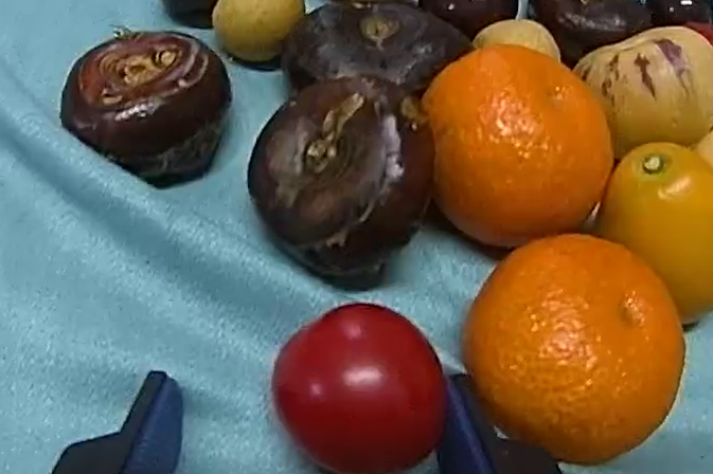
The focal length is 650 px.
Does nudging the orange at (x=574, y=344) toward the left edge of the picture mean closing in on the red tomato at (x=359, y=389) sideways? yes
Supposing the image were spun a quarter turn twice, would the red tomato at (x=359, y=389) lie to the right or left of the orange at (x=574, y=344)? right
